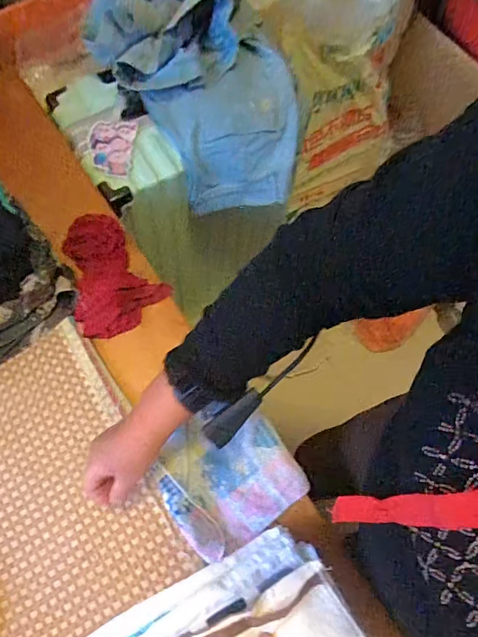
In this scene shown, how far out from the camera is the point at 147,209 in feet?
2.720

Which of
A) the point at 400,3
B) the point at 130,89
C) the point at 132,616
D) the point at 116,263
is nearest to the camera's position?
the point at 132,616

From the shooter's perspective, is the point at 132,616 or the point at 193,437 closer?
the point at 132,616

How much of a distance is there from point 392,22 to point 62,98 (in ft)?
2.531

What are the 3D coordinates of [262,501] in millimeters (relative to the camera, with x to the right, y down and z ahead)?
(28, 240, 546)

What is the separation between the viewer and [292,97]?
0.873m

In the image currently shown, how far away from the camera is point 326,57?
1193 millimetres

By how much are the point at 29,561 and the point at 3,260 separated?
0.390m

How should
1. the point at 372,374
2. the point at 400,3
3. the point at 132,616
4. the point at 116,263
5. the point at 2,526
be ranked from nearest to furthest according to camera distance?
the point at 132,616 < the point at 2,526 < the point at 116,263 < the point at 372,374 < the point at 400,3

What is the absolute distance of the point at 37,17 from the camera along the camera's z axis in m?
0.940

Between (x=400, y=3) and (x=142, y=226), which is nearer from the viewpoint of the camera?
(x=142, y=226)

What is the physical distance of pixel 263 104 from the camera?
0.840m

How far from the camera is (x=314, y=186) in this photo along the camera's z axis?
1.402 meters

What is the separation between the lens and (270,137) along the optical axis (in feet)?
2.827

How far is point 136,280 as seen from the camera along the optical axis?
65.7 cm

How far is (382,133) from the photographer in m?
1.378

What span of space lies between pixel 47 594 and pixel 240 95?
81.2 cm

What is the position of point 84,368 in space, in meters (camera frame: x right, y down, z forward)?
(-0.217, 0.074, 0.594)

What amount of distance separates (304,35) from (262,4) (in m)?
0.118

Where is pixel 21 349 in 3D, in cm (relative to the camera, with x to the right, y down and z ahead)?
(-31.5, 4.8, 60.8)

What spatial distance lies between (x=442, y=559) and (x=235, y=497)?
1.049 ft

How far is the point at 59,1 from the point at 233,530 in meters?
0.988

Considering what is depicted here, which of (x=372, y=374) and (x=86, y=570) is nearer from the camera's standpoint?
(x=86, y=570)
